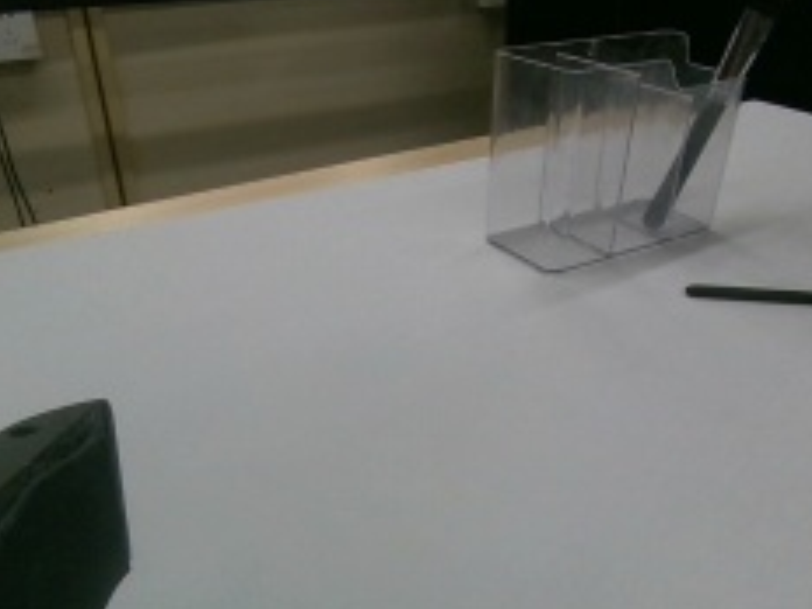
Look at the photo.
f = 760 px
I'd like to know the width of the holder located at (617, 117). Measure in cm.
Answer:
That'd be about 13.0 cm.
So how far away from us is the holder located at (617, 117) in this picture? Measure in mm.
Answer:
359 mm, roughly.
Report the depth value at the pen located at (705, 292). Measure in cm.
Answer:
The camera is 37.1 cm from the pen located at (705, 292).
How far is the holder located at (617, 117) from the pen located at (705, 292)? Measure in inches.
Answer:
Estimated: 3.7 in.
